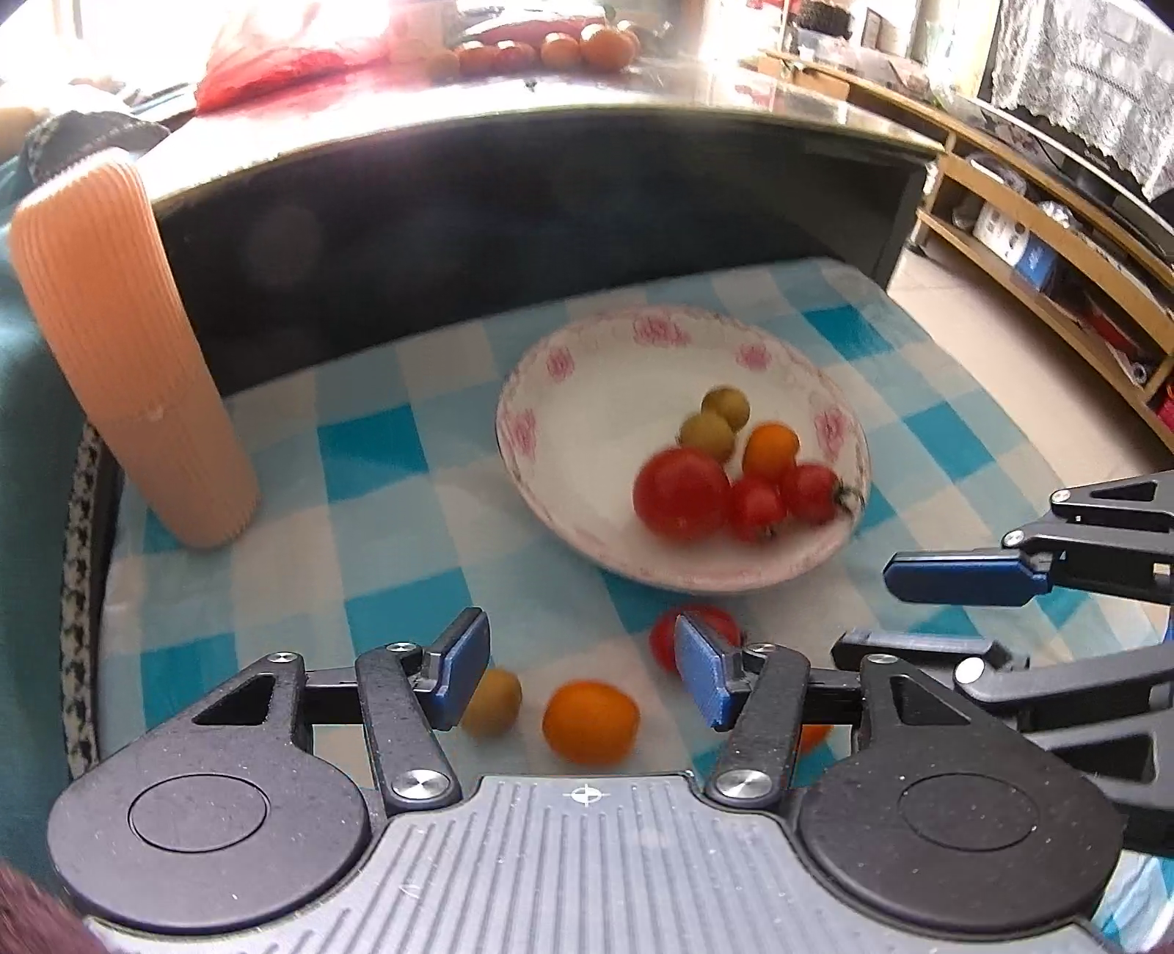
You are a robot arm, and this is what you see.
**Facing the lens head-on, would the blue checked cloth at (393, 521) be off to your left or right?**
right

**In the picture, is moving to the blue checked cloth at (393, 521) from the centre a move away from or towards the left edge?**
towards

